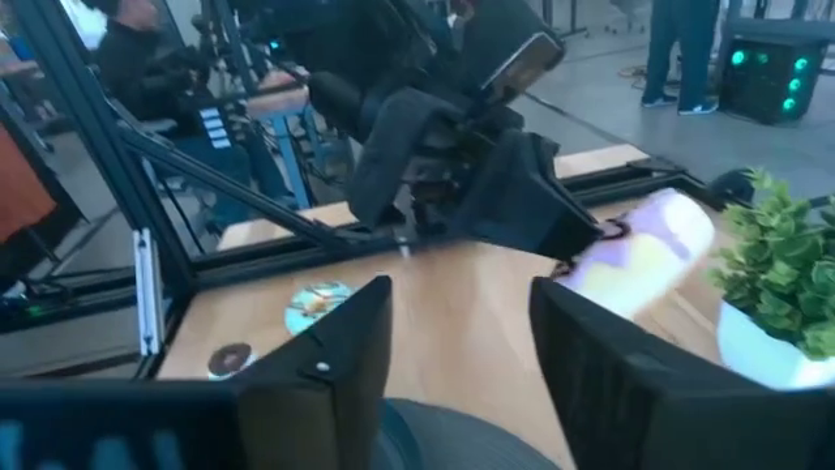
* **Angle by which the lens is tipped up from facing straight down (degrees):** 58
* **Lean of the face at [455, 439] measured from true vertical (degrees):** 87
